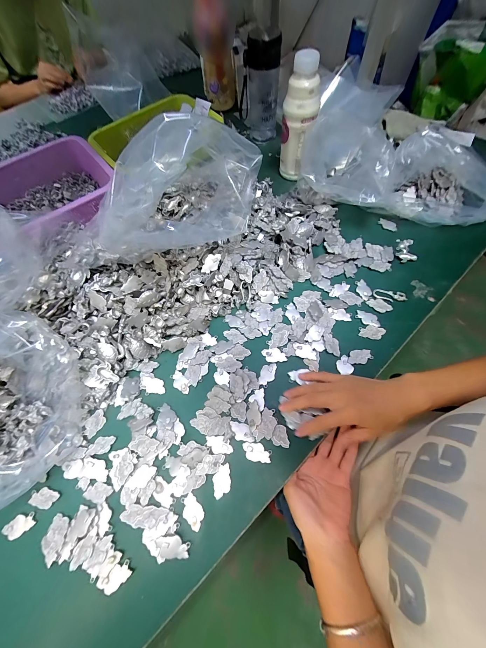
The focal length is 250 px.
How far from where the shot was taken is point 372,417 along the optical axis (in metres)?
0.288

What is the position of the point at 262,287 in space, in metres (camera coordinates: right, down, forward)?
(0.033, -0.063, 0.420)

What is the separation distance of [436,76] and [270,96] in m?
1.334

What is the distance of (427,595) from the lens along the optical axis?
161 millimetres

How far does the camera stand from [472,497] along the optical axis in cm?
17.6

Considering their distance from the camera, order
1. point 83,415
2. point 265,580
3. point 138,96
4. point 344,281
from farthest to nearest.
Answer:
point 265,580 → point 138,96 → point 344,281 → point 83,415

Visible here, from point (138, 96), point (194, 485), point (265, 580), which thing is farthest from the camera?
point (265, 580)

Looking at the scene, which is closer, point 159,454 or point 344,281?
point 159,454

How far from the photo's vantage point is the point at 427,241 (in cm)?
47.1

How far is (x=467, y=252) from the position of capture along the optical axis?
451mm

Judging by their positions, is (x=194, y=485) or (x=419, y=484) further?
(x=194, y=485)

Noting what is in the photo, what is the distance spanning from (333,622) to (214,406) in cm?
24.7

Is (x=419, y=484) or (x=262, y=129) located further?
(x=262, y=129)

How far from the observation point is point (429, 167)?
46.9 centimetres

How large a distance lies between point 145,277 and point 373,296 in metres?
0.375

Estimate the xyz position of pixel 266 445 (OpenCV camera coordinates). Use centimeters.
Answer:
(3.2, 16.2, 33.0)

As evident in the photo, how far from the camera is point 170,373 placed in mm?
382

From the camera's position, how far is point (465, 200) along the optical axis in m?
0.486

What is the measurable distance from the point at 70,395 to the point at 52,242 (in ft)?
0.961

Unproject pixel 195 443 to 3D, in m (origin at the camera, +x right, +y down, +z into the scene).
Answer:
(-0.063, 0.160, 0.332)

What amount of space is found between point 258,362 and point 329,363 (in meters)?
0.110

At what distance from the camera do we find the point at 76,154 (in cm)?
54.4

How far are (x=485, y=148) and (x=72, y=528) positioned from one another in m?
1.074
